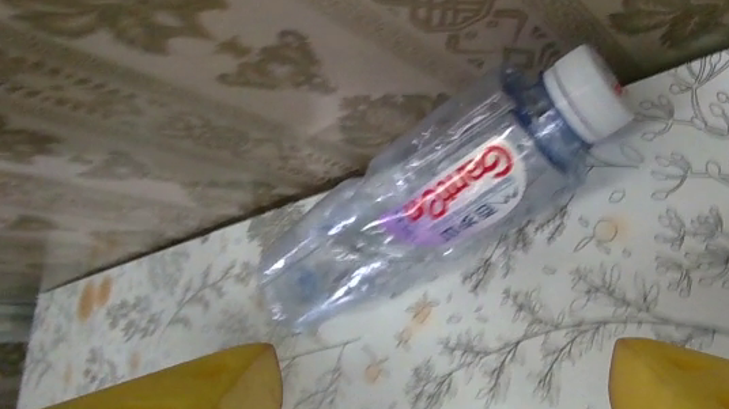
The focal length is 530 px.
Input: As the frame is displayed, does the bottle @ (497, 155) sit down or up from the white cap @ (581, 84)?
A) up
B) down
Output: B
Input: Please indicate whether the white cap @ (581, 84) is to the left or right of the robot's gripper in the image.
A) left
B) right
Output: B
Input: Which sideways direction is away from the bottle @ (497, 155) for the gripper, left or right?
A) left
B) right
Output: A
